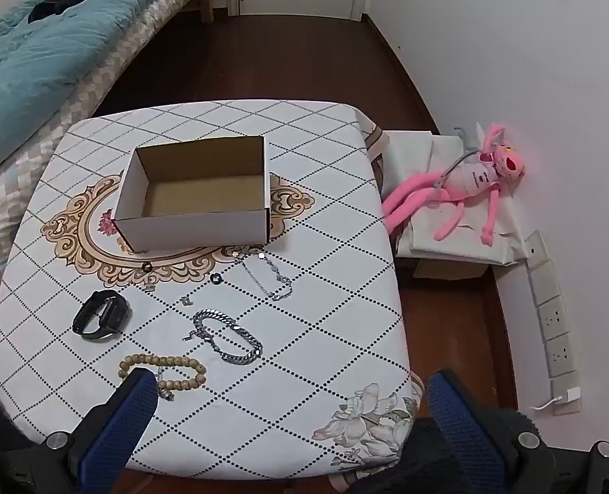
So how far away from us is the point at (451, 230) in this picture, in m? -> The depth is 0.738 m.
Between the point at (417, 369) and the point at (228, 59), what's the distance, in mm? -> The distance is about 1613 mm.
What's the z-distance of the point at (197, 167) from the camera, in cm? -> Its depth is about 41.4 cm.
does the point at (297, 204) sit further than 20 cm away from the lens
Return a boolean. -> true
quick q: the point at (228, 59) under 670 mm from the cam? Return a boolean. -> false
